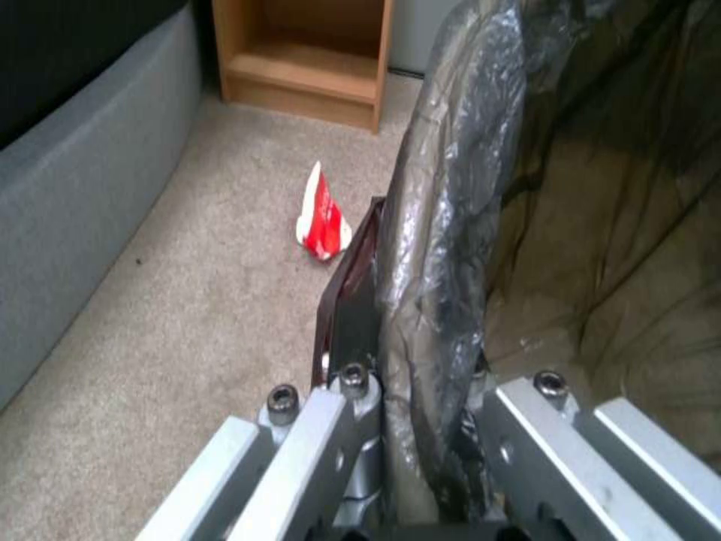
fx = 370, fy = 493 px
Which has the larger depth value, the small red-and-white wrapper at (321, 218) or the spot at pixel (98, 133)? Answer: small red-and-white wrapper at (321, 218)
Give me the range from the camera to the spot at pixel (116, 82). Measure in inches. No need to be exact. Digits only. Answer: 22
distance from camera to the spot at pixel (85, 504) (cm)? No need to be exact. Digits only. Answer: 40
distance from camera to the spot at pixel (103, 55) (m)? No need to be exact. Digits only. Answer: 0.54
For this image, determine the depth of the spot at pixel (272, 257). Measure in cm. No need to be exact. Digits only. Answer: 66
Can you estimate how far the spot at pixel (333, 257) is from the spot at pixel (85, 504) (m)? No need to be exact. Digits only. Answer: 0.42
